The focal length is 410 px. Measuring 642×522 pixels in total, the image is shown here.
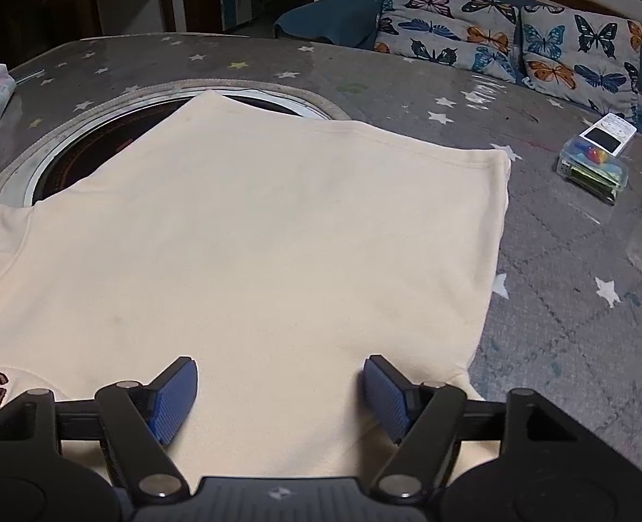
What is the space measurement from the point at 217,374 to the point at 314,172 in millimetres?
159

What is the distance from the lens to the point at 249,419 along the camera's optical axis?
0.480ft

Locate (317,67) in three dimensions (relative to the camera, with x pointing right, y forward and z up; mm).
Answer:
(0, 447, 229)

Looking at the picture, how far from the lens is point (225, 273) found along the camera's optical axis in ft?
0.668

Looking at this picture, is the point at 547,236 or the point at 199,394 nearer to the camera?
the point at 199,394

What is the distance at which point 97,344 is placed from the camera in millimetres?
166

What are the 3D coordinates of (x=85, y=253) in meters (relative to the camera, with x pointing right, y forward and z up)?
(-0.135, 0.208, 0.005)

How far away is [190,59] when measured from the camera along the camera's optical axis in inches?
18.88

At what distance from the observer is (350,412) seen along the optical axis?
15.0 centimetres

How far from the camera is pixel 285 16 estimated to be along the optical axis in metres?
1.247

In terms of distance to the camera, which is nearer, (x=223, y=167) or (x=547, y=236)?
(x=547, y=236)

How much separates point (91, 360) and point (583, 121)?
1.790 ft

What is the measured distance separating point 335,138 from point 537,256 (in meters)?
0.172

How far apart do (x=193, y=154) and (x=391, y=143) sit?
5.91 inches

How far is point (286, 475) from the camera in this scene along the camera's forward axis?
0.427 feet

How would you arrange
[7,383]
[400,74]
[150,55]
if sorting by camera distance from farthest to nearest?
[150,55], [400,74], [7,383]

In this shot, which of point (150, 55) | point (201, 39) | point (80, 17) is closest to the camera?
point (150, 55)

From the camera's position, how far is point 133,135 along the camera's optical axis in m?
0.332

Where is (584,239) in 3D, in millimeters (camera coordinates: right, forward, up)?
(187, 246, 16)

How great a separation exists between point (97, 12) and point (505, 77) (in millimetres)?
2613

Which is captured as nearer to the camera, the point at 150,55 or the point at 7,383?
the point at 7,383

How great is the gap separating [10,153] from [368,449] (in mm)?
413

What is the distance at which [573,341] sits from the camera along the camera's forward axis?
0.185 metres
